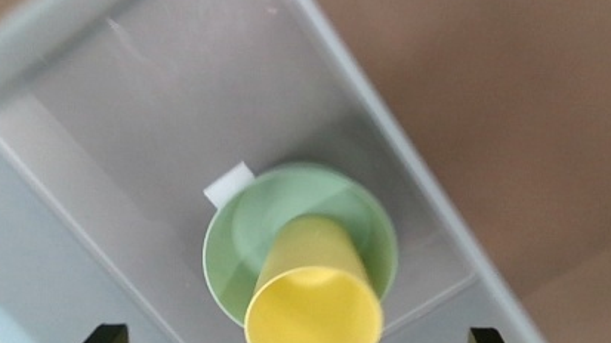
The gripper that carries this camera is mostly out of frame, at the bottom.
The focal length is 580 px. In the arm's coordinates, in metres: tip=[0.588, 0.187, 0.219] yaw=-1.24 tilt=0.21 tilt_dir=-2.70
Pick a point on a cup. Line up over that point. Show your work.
Cup: at (311, 312)
Spot straight below the gripper: (313, 113)
Error right in the image ≈ -0.003 m
Error up in the image ≈ -0.106 m
Image right, in the arm's axes = (cos(yaw), sin(yaw)) = (cos(-1.24), sin(-1.24)) = (0.325, -0.946)
Image up, in the arm's axes = (-sin(yaw), cos(yaw)) = (0.946, 0.325)
Move = error right · image right + error up · image up = -0.003 · (0.325, -0.946) + (-0.106) · (0.946, 0.325) = (-0.101, -0.032) m
Goal = tip + move = (0.588, 0.187) + (-0.101, -0.032) = (0.487, 0.155) m
Length of the move = √((-0.101)² + (-0.032)²) = 0.106 m
Lined up already (within 0.02 m)? 0.106 ≥ 0.02, so no
